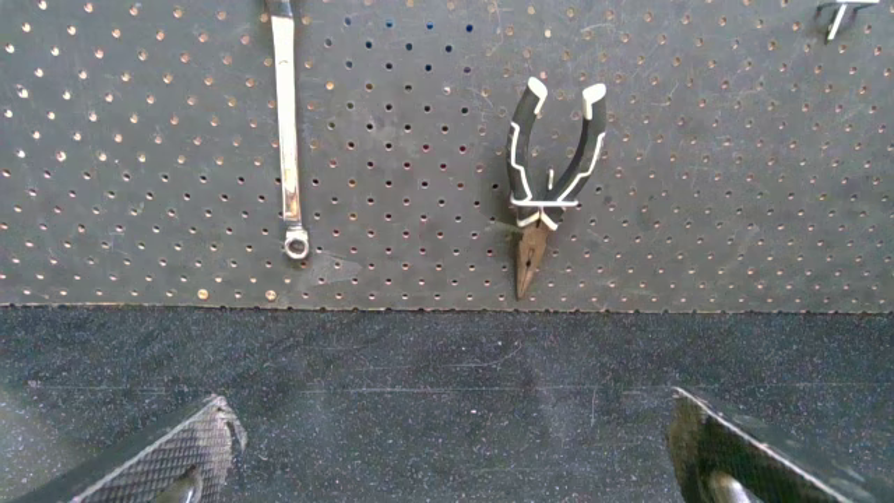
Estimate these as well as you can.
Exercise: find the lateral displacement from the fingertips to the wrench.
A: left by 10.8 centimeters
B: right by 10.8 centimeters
A: left by 10.8 centimeters
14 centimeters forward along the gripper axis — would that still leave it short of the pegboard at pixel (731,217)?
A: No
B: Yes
B: Yes
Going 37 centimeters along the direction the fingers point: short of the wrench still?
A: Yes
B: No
B: No
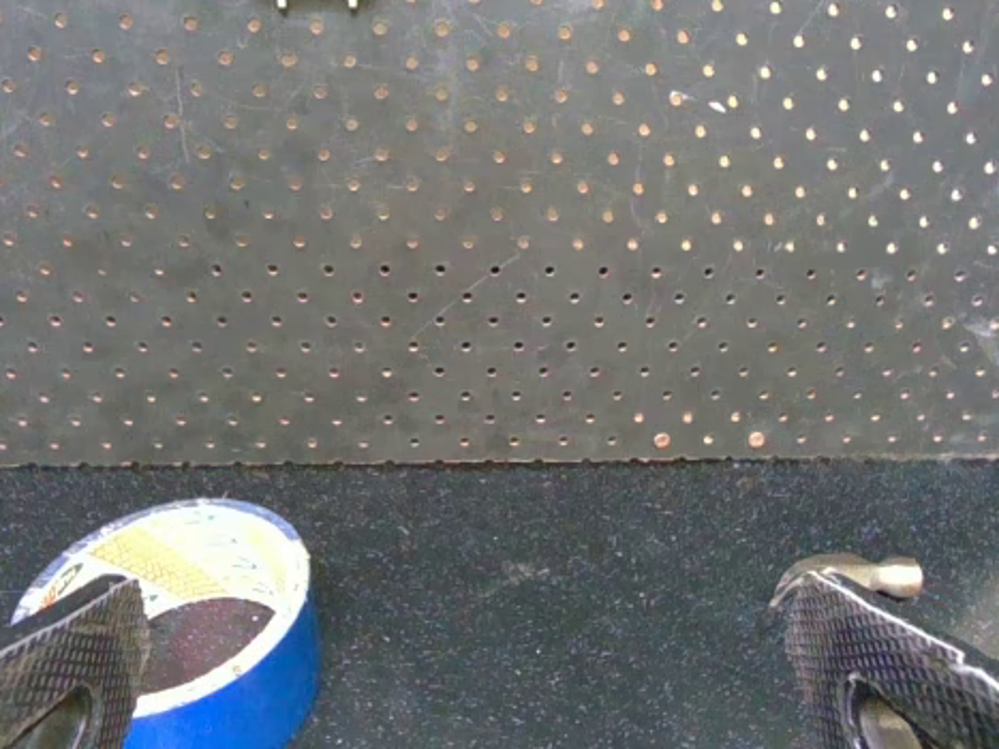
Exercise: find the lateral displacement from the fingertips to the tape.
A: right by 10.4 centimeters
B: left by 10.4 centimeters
B: left by 10.4 centimeters
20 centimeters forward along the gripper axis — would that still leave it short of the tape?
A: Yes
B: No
B: No
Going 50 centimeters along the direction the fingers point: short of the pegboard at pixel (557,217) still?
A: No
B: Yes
A: No
